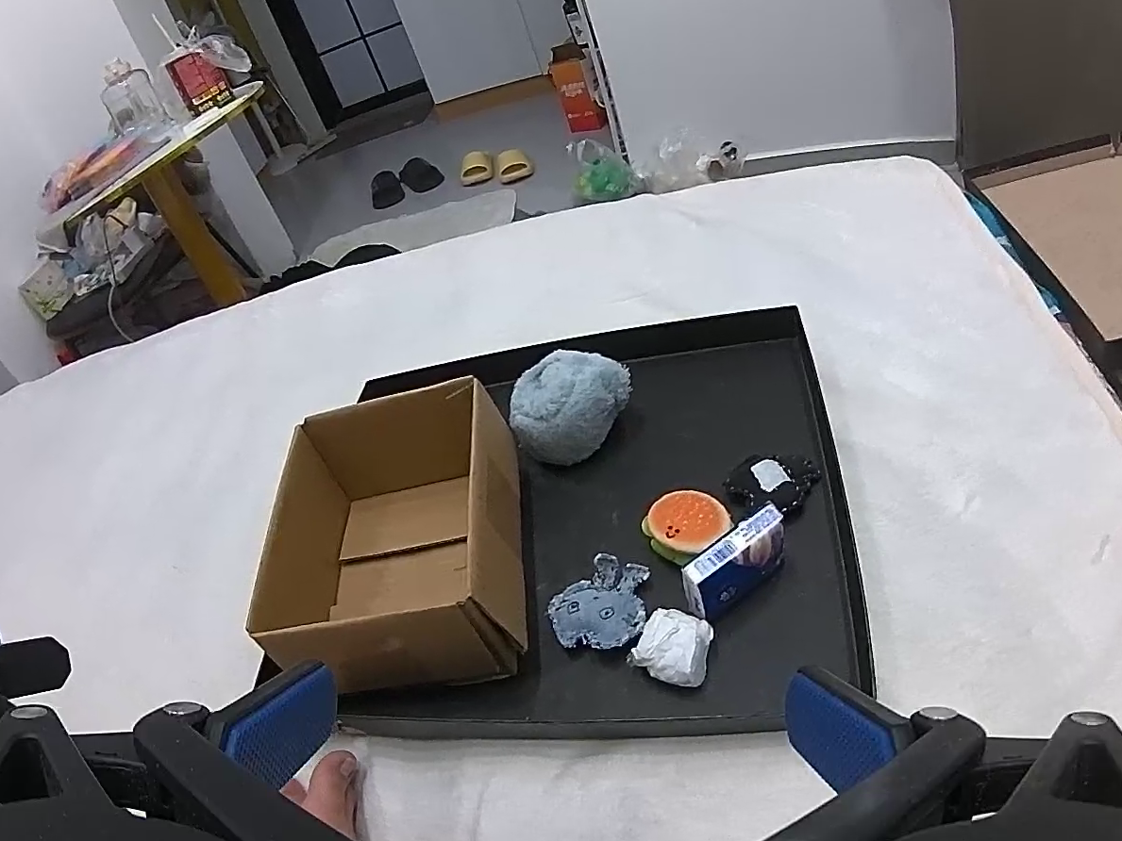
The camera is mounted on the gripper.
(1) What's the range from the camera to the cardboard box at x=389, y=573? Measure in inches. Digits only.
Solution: 19.6
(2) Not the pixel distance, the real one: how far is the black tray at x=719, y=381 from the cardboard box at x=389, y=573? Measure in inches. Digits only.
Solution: 11.6
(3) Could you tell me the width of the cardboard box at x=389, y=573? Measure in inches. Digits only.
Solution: 6.7
